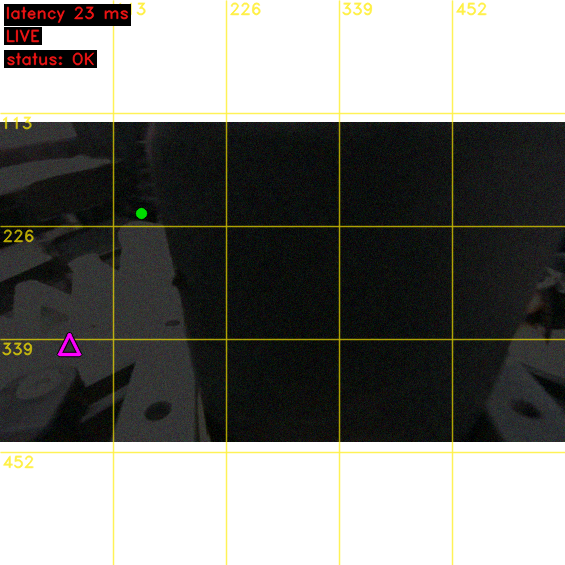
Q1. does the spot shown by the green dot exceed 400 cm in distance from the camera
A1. No

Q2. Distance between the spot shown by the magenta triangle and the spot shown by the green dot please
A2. I'd say 145.2 cm.

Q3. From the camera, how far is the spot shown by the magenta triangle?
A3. I'd estimate 34.1 cm.

